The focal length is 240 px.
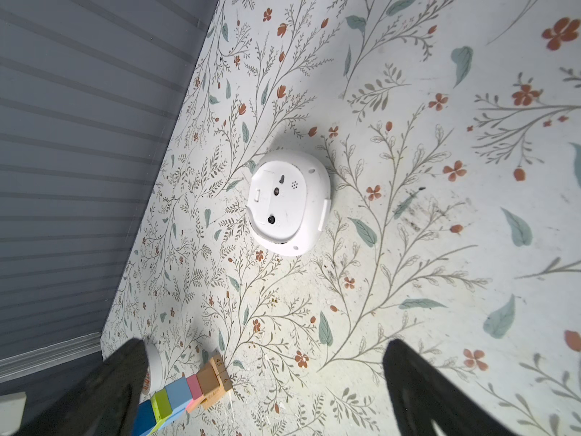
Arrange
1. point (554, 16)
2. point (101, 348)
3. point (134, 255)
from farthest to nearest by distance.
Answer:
point (101, 348)
point (134, 255)
point (554, 16)

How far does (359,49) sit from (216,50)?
0.262 m

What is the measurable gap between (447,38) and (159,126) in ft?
1.649

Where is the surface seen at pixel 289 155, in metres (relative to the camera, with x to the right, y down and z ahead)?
(-0.003, -0.060, 0.250)

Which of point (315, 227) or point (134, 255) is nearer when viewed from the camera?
point (315, 227)

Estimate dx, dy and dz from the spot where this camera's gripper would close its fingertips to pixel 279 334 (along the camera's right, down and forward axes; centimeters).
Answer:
(-0.6, 8.9, 21.7)

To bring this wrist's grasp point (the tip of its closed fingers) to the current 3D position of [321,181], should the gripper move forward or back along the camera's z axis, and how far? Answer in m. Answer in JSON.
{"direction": "forward", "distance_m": 0.142}

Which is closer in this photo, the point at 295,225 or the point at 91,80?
the point at 295,225

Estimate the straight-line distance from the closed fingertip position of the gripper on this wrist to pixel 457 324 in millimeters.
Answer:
179

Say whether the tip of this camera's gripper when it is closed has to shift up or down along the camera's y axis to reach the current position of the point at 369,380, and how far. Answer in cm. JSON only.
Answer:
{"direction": "down", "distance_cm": 9.6}

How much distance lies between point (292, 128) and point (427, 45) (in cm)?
14.5

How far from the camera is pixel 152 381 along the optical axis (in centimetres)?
48.6

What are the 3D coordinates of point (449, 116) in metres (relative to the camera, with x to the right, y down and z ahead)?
(0.125, -0.076, 0.207)

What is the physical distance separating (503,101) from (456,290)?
0.133m

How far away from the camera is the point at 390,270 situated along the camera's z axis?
23.4 centimetres

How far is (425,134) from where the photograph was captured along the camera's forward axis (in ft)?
0.711

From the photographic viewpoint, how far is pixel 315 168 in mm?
238

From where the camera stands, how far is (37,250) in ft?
1.633

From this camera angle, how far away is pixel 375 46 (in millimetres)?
241

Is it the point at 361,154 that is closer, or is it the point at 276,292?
the point at 361,154

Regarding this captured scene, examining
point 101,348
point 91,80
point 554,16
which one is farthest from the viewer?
point 101,348

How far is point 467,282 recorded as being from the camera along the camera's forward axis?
20.1 centimetres

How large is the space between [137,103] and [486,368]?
58.8 cm

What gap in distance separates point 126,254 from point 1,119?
1.395 ft

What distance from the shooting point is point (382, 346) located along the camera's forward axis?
23.8cm

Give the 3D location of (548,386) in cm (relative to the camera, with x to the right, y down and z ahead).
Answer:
(16.4, 10.1, 17.8)

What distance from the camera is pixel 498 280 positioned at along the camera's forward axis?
7.52 inches
